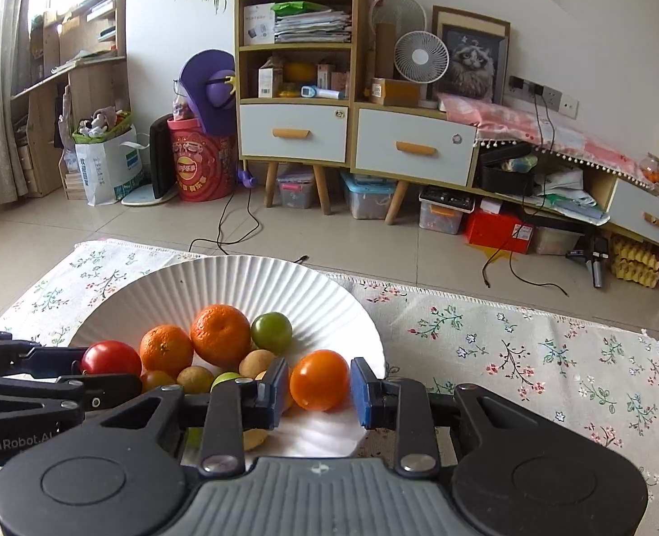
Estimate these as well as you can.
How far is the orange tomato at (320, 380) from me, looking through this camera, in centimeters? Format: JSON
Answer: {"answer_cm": 14.3}
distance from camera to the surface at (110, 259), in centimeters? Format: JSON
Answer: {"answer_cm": 33.3}
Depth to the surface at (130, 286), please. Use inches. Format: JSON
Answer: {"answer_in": 9.0}
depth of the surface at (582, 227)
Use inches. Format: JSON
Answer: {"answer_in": 36.9}
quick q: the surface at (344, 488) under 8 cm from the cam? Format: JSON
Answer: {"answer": true}
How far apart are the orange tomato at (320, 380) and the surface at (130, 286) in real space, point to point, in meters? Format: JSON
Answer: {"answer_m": 0.178}
